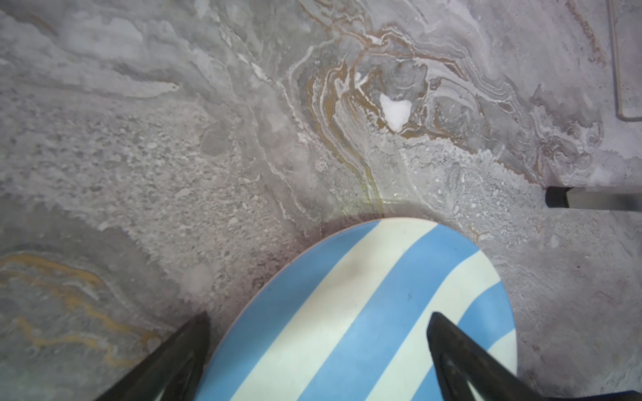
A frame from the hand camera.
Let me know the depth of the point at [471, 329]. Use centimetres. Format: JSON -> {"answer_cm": 14.6}
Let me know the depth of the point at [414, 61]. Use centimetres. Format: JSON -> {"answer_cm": 13.0}
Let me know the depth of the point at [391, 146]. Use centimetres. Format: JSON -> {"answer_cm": 12.7}
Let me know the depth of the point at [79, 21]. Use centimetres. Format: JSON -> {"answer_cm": 8.0}
